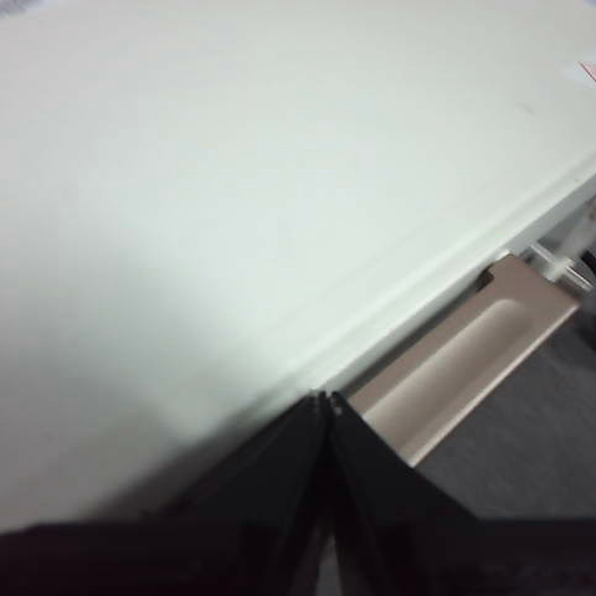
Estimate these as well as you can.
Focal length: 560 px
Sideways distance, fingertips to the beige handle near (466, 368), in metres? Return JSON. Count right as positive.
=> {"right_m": 0.037}
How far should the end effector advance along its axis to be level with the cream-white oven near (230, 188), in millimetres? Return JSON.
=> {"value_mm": 64}
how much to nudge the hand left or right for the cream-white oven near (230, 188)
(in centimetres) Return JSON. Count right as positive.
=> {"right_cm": -3.0}
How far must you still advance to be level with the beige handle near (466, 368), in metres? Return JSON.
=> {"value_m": 0.031}
